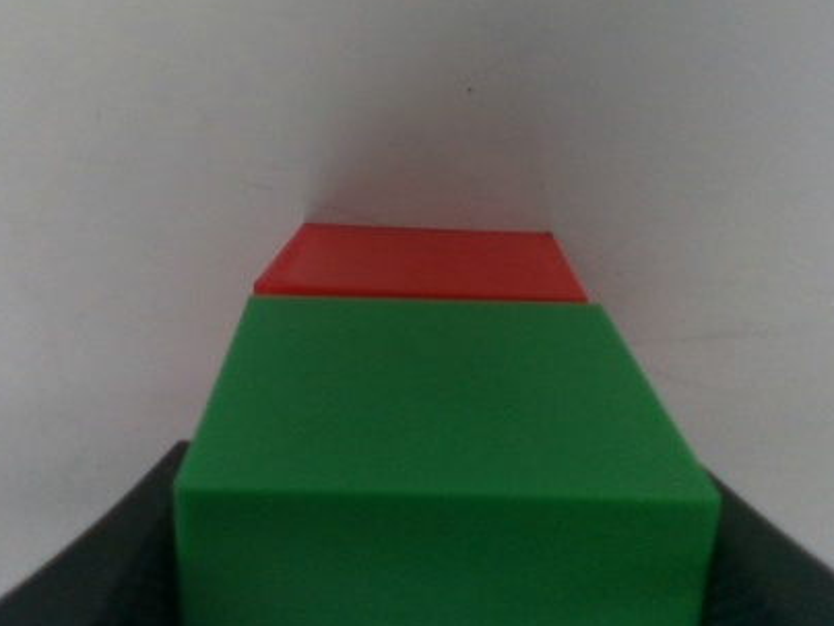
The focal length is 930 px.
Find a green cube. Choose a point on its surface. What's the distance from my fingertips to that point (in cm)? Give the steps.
Where the fingertips would meet: at (415, 521), depth: about 11.9 cm
Green cube: at (442, 484), depth: about 8.9 cm
Ahead = object depth - fingertip depth = 8.9 - 11.9 = -3.0 cm
Right of the fingertips: about 0.1 cm
Down from the fingertips: about -1.2 cm
Distance = sqrt(ahead^2 + right^2 + down^2) = sqrt((-3.0)^2 + 0.1^2 + (-1.2)^2) = 3.2 cm
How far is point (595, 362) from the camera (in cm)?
12.2
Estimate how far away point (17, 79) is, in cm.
17.5
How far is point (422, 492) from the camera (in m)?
0.088
